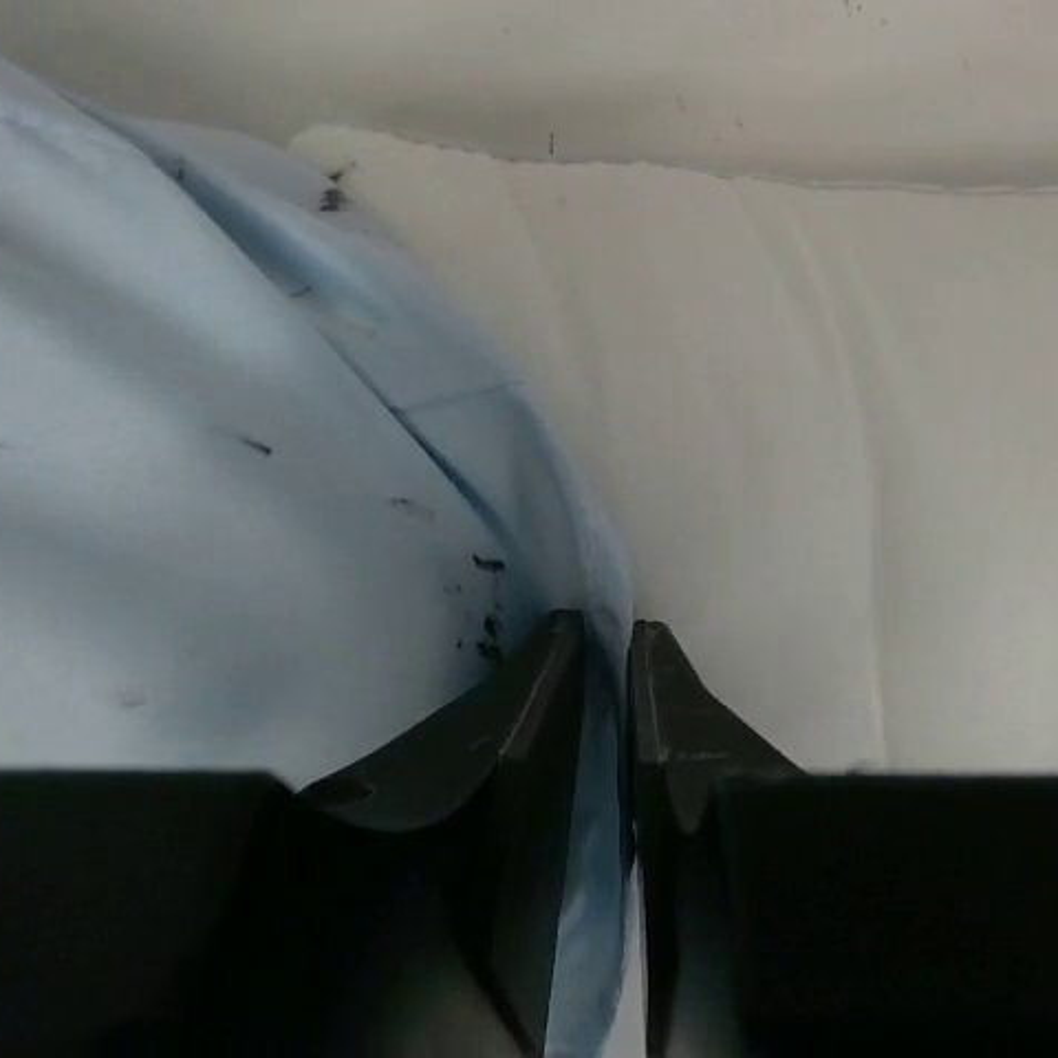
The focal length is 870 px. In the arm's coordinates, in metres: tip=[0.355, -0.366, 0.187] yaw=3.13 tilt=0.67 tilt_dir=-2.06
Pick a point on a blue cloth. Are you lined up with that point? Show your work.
Blue cloth: at (232, 457)
Spot straight below the gripper: (601, 633)
Gap right in the picture ≈ -0.056 m
Gap up in the picture ≈ 0.029 m
Picture right, in the arm's axes = (cos(yaw), sin(yaw)) = (cos(3.13), sin(3.13)) = (-1.000, 0.012)
Picture up, in the arm's axes = (-sin(yaw), cos(yaw)) = (-0.012, -1.000)
Move = gap right × picture right + gap up × picture up = -0.056 × (-1.000, 0.012) + 0.029 × (-0.012, -1.000) = (0.056, -0.030) m
Target = tip + move = (0.355, -0.366) + (0.056, -0.030) = (0.411, -0.396) m
Length of the move = √(0.056² + (-0.030)²) = 0.064 m
Lined up (within 0.02 m)? 0.064 ≥ 0.02, so no
